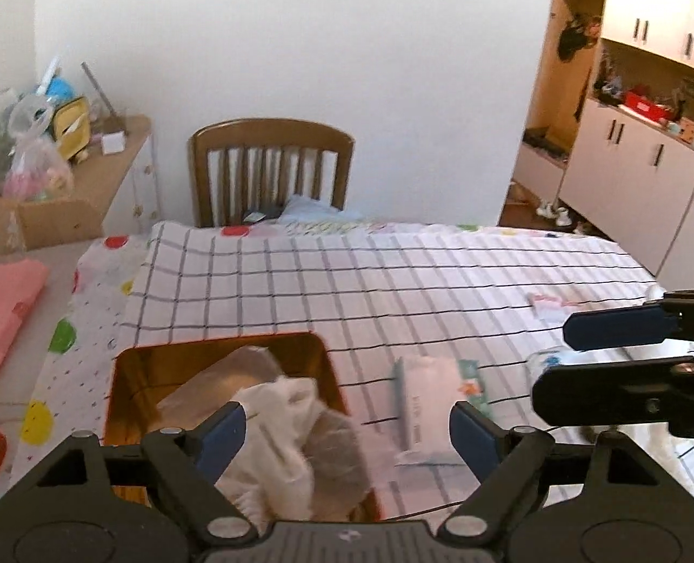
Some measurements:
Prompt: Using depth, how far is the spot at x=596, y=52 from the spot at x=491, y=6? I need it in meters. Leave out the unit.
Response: 1.687

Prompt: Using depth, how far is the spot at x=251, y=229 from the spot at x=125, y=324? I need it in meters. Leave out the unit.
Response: 0.254

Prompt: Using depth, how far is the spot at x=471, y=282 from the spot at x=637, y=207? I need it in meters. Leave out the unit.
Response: 2.163

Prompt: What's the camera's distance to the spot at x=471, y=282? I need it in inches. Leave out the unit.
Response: 21.4

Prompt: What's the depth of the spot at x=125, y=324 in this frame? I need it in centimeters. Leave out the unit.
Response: 39.3

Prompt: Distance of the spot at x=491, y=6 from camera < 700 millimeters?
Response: no

